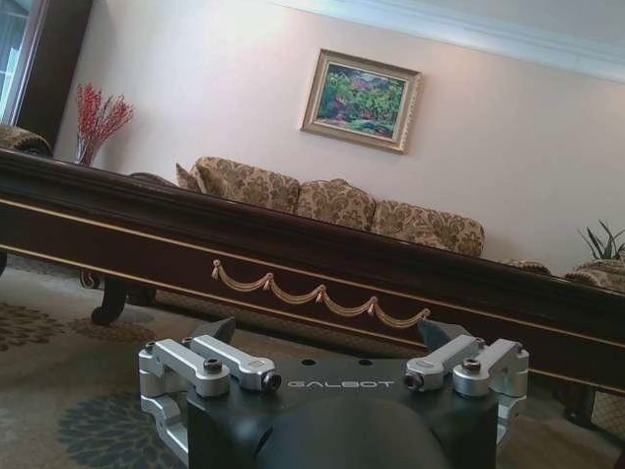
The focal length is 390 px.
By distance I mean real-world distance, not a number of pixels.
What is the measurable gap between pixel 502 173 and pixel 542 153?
35.9cm

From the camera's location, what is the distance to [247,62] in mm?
2966

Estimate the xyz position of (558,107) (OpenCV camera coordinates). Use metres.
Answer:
(1.902, -0.981, 2.985)

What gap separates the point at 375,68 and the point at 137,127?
1.87 meters

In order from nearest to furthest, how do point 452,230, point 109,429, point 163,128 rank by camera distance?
point 109,429 → point 452,230 → point 163,128

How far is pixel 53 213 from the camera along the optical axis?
78.8 centimetres

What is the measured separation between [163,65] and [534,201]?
3027 millimetres

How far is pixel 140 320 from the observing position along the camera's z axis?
166.4 cm

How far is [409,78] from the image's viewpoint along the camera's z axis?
116.43 inches

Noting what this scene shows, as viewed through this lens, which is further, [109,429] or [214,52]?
[214,52]

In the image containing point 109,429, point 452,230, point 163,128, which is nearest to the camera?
point 109,429

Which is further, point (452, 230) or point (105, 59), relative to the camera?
point (105, 59)

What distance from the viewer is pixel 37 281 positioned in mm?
1904

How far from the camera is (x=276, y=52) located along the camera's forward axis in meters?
2.98

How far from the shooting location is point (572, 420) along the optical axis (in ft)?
5.45

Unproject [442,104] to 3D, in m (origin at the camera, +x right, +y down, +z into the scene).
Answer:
(0.995, -0.997, 2.971)

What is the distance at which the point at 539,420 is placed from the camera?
156.5 cm

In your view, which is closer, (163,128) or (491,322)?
(491,322)

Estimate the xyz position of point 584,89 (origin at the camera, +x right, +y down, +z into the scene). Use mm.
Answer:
(2108, -1130, 2998)

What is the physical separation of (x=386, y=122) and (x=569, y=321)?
7.839ft

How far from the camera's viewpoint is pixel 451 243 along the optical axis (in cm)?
254.1

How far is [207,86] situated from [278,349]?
216.4cm

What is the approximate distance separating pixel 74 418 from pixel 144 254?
1.225ft
